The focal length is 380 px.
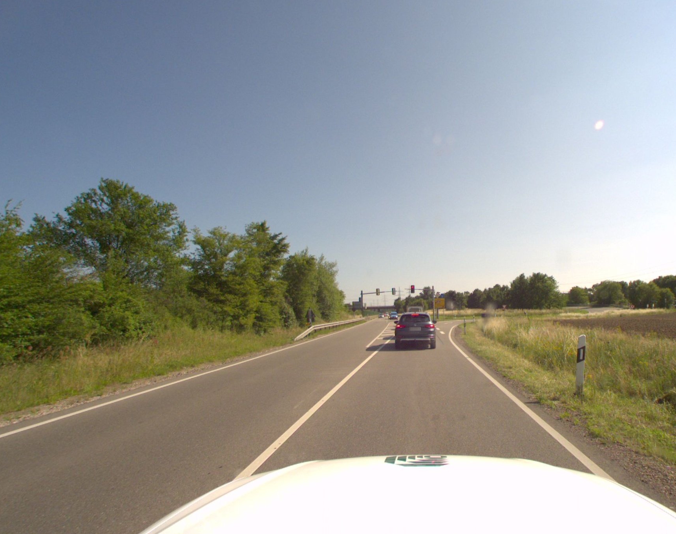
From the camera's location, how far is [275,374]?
32.7ft

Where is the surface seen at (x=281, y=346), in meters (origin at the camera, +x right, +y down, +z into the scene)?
(-2.60, 3.91, 19.34)

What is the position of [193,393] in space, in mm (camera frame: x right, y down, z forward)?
(-2751, 2490, 7936)

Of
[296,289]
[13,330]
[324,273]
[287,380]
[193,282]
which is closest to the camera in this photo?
[287,380]

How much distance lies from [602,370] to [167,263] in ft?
62.3

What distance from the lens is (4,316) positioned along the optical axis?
9.70m

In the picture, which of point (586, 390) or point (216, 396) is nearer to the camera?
point (586, 390)

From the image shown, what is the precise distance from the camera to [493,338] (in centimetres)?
2163

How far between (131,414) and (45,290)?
5.63 meters

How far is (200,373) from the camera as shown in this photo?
35.5 ft

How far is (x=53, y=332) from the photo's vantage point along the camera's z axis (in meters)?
11.0

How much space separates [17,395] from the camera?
8327 millimetres

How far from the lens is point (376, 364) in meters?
11.1

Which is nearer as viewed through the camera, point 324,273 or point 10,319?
point 10,319

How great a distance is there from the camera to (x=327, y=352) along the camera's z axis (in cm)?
1518

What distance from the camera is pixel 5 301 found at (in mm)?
9939

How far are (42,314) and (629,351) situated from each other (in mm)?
14722

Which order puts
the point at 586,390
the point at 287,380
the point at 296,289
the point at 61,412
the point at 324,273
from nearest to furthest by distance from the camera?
the point at 586,390
the point at 61,412
the point at 287,380
the point at 296,289
the point at 324,273

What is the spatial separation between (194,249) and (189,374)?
15005mm

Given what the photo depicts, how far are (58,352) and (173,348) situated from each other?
4097 millimetres

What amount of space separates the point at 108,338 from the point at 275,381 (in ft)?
24.1

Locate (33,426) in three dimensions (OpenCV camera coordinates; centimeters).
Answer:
(-419, 227, 609)

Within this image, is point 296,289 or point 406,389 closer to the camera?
point 406,389
